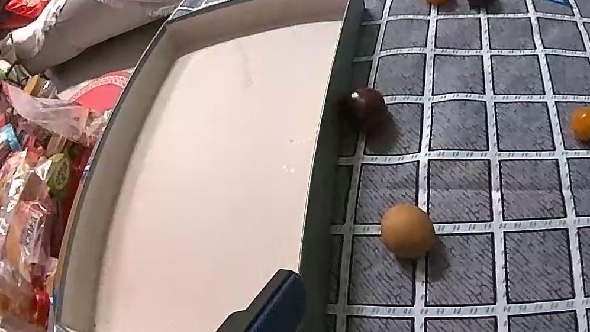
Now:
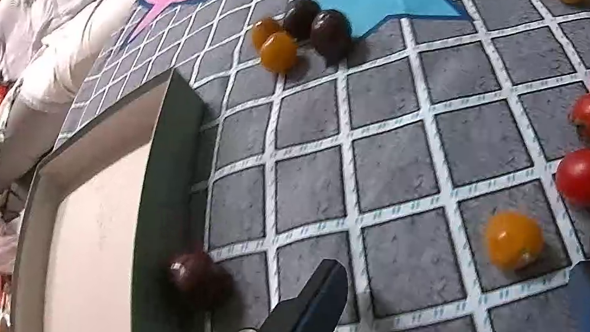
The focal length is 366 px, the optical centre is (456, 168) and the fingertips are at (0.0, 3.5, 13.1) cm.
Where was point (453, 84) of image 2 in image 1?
[557, 41]
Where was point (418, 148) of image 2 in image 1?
[533, 69]
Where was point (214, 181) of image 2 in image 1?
[379, 57]
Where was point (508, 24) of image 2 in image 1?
out of view
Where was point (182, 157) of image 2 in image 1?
[354, 36]
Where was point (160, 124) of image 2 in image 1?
[350, 7]
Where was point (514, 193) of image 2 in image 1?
[588, 106]
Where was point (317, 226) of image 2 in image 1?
[465, 94]
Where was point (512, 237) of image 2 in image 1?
[589, 118]
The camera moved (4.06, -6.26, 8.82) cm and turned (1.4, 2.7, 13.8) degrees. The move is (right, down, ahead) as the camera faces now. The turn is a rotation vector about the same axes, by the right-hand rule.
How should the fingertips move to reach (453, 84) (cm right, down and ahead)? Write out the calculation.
Match in image 1: (557, 41)
Lens distortion: too large to triangulate
Depth by eye ≈ 16.9 cm
Right of the camera = (x − centre x) × depth ÷ focal length = (453 − 456) × 16.9 ÷ 366 = -0.1 cm
Down from the camera = (y − centre y) × depth ÷ focal length = (84 − 168) × 16.9 ÷ 366 = -3.9 cm
From the fingertips = (right, down, depth) − fingertips = (-0.1, -3.9, 16.9) − (0.0, 3.5, 13.1) = (-0.1, -7.4, 3.8) cm
Between the fingers? no
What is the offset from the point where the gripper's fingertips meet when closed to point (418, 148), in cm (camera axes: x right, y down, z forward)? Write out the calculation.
Match in image 1: (533, 69)
Lens distortion: too large to triangulate
Depth by eye ≈ 15.3 cm
Right of the camera = (x − centre x) × depth ÷ focal length = (418 − 456) × 15.3 ÷ 366 = -1.6 cm
Down from the camera = (y − centre y) × depth ÷ focal length = (148 − 168) × 15.3 ÷ 366 = -0.8 cm
From the fingertips = (right, down, depth) − fingertips = (-1.6, -0.8, 15.3) − (0.0, 3.5, 13.1) = (-1.6, -4.3, 2.2) cm
Between the fingers? no
